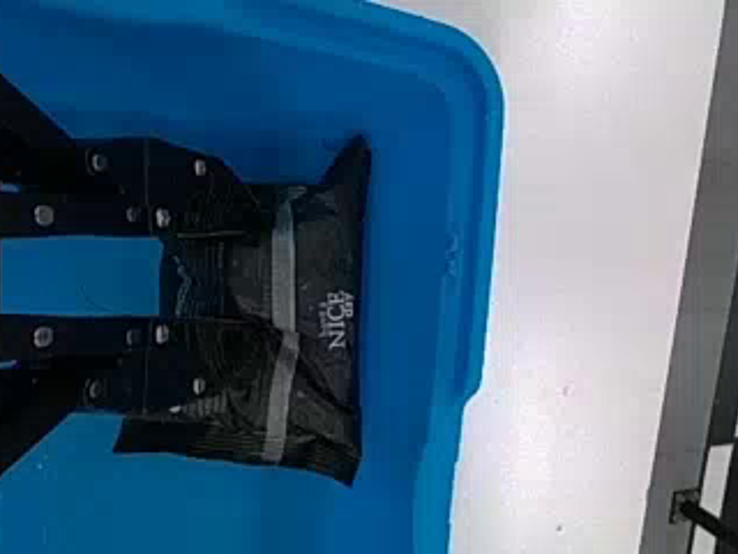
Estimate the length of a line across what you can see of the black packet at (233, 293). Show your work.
True span: about 7.3 cm
Edge pixels: (163, 284), (355, 310)
Span in pixels = sqrt((355 - 163)^2 + (310 - 284)^2) = 194 px
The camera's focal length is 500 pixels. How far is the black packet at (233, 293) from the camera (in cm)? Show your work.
Depth = focal length * true span / span in pixels = 500 * 7.3 / 194 = 18.8 cm
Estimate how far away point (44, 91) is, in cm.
16.4
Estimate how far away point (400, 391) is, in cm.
19.0
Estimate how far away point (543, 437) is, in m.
0.280
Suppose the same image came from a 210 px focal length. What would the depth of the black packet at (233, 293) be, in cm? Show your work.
Depth = focal length * true span / span in pixels = 210 * 7.3 / 194 = 7.9 cm
